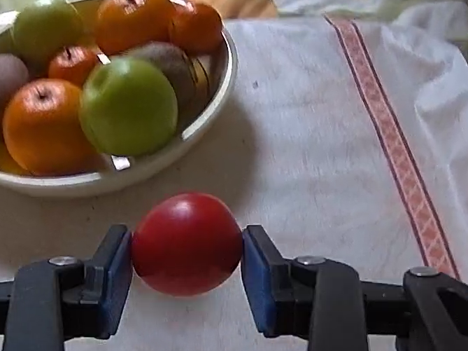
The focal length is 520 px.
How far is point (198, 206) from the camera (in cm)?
13.5
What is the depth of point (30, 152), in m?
0.285
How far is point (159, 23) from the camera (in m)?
0.347
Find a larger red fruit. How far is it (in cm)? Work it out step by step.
Pixel: (188, 241)
Opposite edges: (139, 275), (233, 217)
Apparent size = √((233 - 139)² + (275 - 217)²) = 110 px
Real size ≈ 2.9 cm
Distance = focal length × real size / apparent size = 520 × 2.9 / 110 = 13.7 cm
